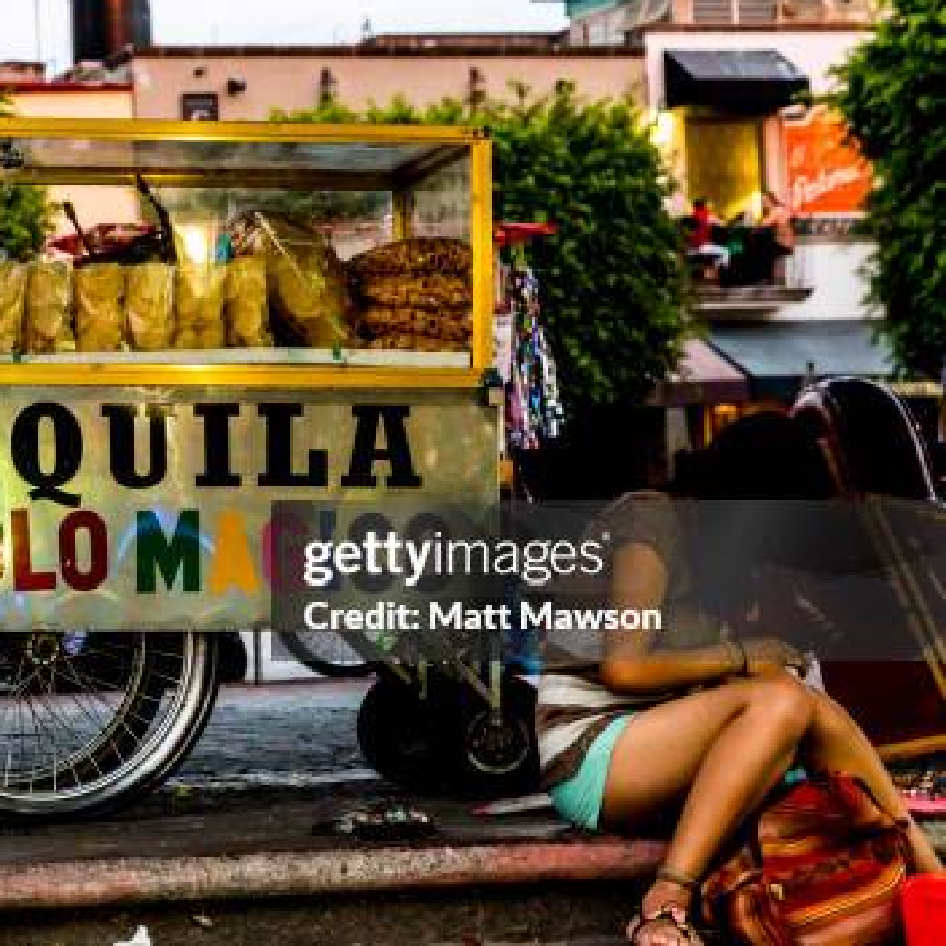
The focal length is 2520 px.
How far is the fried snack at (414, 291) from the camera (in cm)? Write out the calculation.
Edge pixels: (356, 291), (471, 291)
Physical size ~ 30.9 cm
Apparent size = 471 - 356 = 115 px
Distance = focal length * physical size / apparent size = 2520 * 30.9 / 115 = 677.1 cm
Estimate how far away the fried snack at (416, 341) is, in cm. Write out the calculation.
Edge pixels: (364, 339), (468, 345)
Physical size ~ 28.0 cm
Apparent size = sqrt((468 - 364)**2 + (345 - 339)**2) = 104 px
Distance = focal length * physical size / apparent size = 2520 * 28.0 / 104 = 678.5 cm
